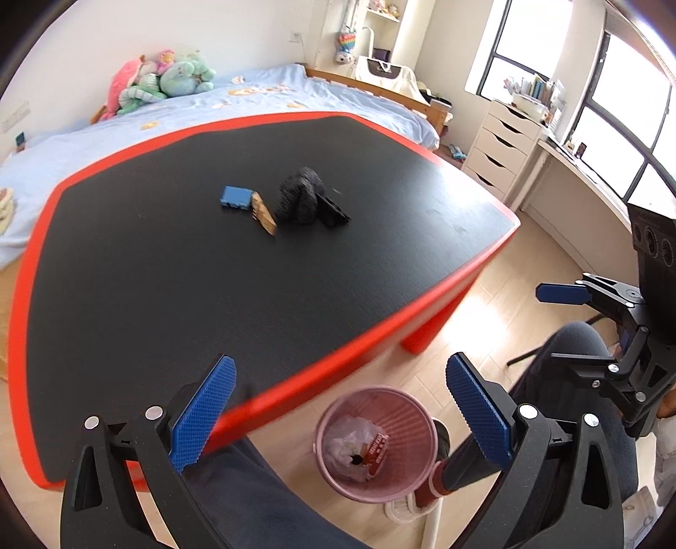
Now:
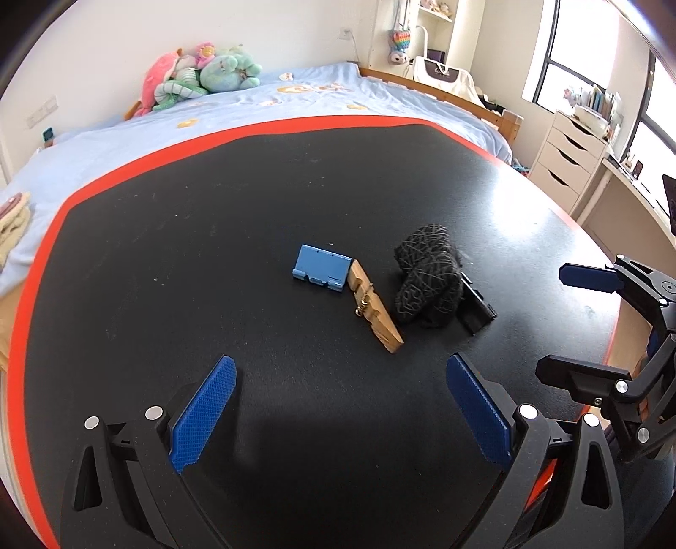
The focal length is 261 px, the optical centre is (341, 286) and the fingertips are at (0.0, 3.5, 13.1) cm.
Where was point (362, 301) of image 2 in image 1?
[256, 209]
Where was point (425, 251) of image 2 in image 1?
[294, 180]
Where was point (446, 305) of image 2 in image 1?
[304, 206]
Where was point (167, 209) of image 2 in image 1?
[141, 182]
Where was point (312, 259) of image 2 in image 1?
[232, 193]
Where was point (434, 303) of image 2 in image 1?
[296, 206]
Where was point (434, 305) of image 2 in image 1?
[297, 207]
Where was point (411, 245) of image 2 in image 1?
[287, 179]
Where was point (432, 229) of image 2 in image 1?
[300, 169]
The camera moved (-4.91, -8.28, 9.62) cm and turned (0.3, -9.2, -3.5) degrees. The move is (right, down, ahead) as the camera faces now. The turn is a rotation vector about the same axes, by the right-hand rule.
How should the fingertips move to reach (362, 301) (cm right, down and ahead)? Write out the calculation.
In image 1: (256, 209)
Lens distortion: too large to triangulate
Estimated depth ≈ 14.1 cm
Right of the camera = (x - centre x) × depth / focal length = (362 - 341) × 14.1 / 261 = 1.1 cm
Down from the camera = (y - centre y) × depth / focal length = (301 - 286) × 14.1 / 261 = 0.8 cm
Offset = (right, down, depth) - fingertips = (1.1, 0.8, 14.1) - (0.0, 3.5, 13.1) = (1.1, -2.7, 1.0) cm
Between the fingers? no
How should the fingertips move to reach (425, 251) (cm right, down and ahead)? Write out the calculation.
In image 1: (294, 180)
Lens distortion: too large to triangulate
Estimated depth ≈ 14.6 cm
Right of the camera ≈ 5.0 cm
Down from the camera ≈ -2.1 cm
Offset = (right, down, depth) - fingertips = (5.0, -2.1, 14.6) - (0.0, 3.5, 13.1) = (5.0, -5.6, 1.5) cm
Between the fingers? no
